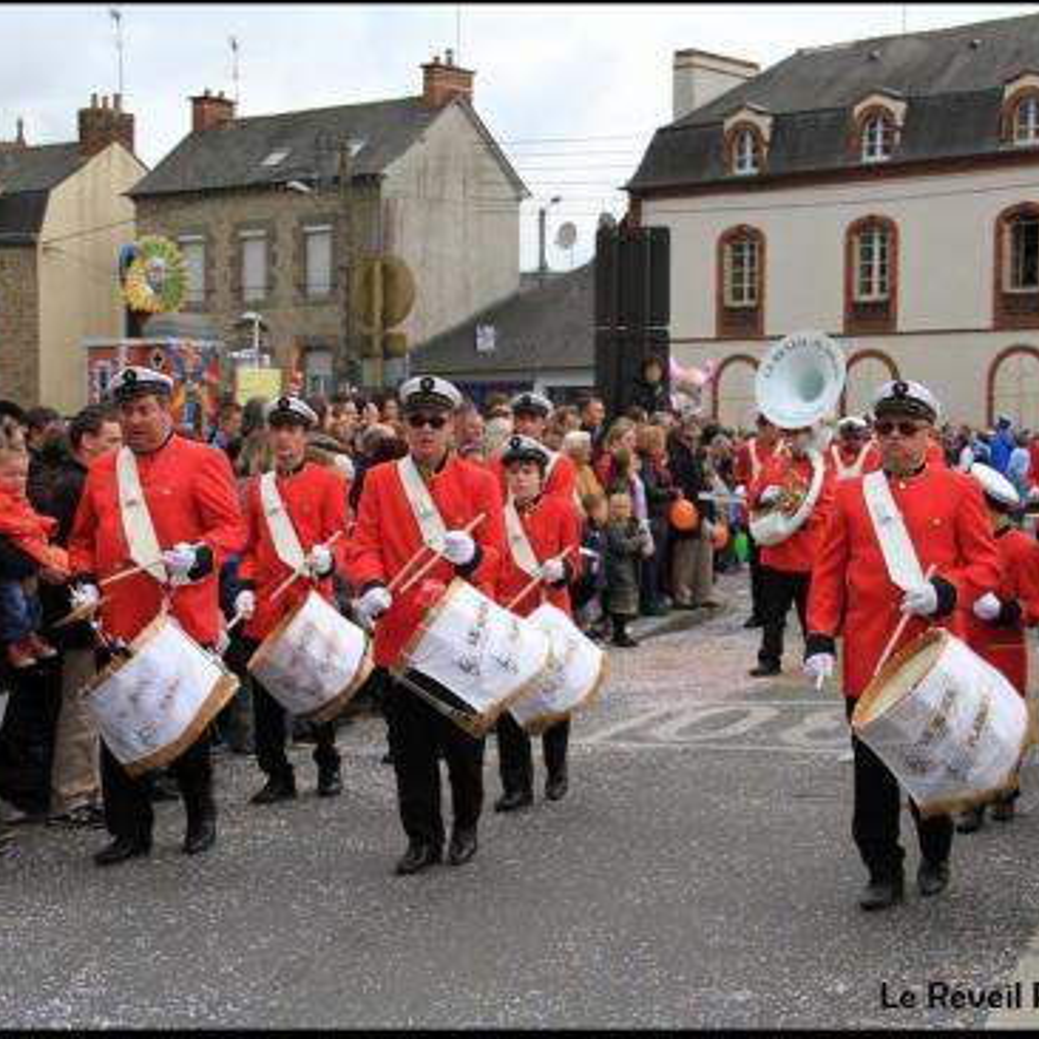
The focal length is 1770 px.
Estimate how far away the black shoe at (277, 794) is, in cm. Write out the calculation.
Opposite edges: (252, 796), (297, 796)
Actual size across the view ≈ 22.3 cm
Apparent size = 297 − 252 = 45 px
Distance = focal length × actual size ÷ apparent size = 1770 × 22.3 ÷ 45 = 877.1 cm
